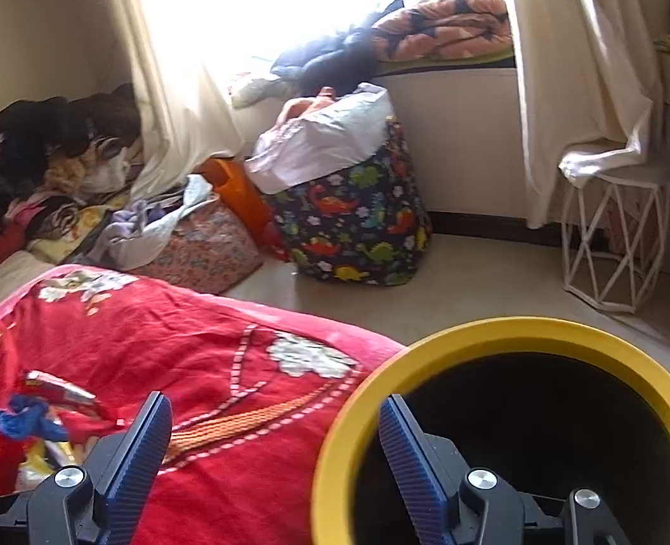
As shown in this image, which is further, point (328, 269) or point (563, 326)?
point (328, 269)

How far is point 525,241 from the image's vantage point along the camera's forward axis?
1.359 meters

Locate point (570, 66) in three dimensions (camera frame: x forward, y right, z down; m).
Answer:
(0.848, 0.697, -0.592)

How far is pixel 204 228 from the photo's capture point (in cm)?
144.6

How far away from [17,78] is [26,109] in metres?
0.783

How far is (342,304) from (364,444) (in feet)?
3.523

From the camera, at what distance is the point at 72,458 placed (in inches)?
9.97

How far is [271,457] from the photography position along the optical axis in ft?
0.815

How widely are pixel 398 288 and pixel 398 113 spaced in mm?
638

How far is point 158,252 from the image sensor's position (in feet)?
4.318

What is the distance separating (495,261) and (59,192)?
1846 millimetres

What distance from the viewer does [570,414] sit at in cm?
27.3

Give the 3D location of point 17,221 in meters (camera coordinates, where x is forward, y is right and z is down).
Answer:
(1.312, -1.407, -0.267)

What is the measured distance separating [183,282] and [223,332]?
1.143 meters

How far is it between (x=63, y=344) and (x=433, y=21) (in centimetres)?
141.2

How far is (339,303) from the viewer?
131.4 centimetres

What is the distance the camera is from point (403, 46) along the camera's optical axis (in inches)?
47.83

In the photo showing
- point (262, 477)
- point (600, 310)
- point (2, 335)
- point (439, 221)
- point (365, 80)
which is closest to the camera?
point (262, 477)

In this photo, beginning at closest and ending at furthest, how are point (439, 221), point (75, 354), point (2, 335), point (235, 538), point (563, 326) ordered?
point (235, 538)
point (563, 326)
point (75, 354)
point (2, 335)
point (439, 221)

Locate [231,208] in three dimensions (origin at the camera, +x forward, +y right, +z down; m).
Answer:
(1.620, -0.439, -0.282)

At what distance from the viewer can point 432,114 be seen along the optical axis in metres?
1.290

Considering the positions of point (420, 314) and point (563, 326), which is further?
point (420, 314)
